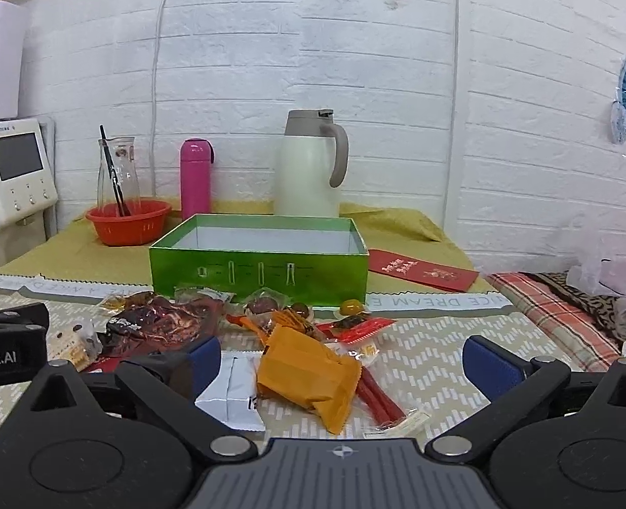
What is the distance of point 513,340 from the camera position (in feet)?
1.272

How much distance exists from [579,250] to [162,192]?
105.3 cm

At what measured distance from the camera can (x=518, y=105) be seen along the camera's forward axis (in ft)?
2.475

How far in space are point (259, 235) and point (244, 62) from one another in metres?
0.388

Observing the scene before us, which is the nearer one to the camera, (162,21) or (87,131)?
(162,21)

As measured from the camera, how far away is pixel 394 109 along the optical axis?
76.6 cm

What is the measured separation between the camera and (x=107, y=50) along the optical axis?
2.304ft

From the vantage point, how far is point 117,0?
2.170ft

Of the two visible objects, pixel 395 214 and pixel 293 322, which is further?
pixel 395 214

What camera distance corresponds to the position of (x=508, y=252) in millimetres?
870

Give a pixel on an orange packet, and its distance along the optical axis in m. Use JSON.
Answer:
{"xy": [312, 377], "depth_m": 0.287}

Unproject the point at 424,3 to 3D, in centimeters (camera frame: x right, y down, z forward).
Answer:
(23.9, -56.4, 68.4)

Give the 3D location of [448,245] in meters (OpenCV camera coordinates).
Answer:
(0.305, -0.020, 0.813)

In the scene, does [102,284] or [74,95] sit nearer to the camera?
[102,284]

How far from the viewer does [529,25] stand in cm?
68.6

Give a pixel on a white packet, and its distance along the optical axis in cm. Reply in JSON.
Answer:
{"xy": [235, 388], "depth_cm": 27.5}

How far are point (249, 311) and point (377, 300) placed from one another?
0.608ft

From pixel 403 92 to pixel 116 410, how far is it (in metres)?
0.818

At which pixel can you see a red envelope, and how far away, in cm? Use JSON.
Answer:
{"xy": [420, 270], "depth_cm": 60.6}

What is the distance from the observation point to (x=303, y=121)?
2.210ft
